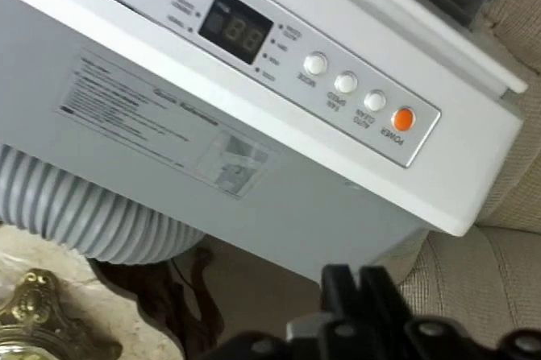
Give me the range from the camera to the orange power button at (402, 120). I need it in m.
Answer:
0.416 metres.
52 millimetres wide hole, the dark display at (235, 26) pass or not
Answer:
Yes.
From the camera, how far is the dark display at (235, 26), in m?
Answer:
0.367 metres.
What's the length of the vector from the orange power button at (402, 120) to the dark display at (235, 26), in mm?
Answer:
135 millimetres.
